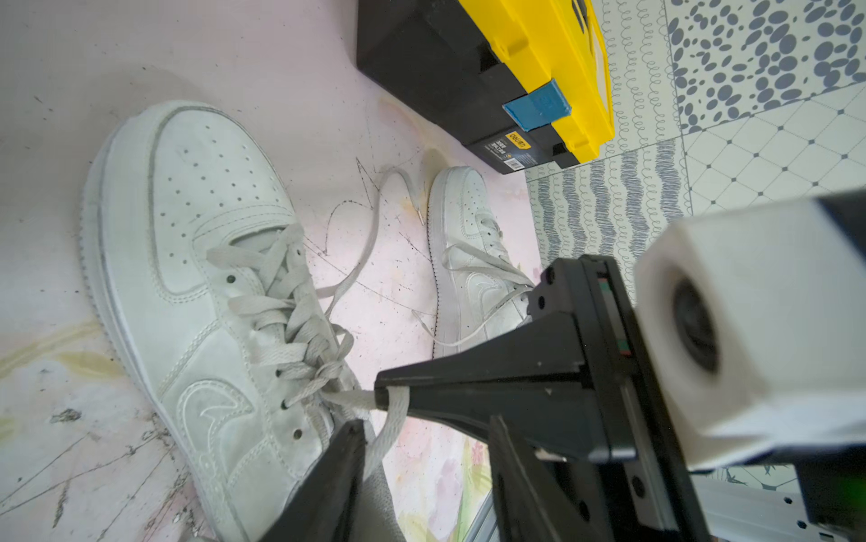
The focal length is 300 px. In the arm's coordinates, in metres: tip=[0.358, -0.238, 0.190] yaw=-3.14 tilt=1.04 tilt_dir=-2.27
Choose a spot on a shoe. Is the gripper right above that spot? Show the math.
Shoe: at (232, 351)
Spot straight below the gripper: (313, 406)
Error right in the image ~ -0.028 m
Error up in the image ~ 0.023 m
Image right, in the arm's axes = (cos(yaw), sin(yaw)) = (cos(-3.14), sin(-3.14)) = (-1.000, -0.002)
Image up, in the arm's axes = (-sin(yaw), cos(yaw)) = (0.002, -1.000)
Move = error right * image right + error up * image up = -0.028 * (-1.000, -0.002) + 0.023 * (0.002, -1.000) = (0.028, -0.023) m
Target = tip + move = (0.358, -0.238) + (0.028, -0.023) = (0.386, -0.261) m
Length of the move = sqrt(0.028**2 + (-0.023)**2) = 0.036 m
Lined up (within 0.02 m)? 0.036 >= 0.02, so no
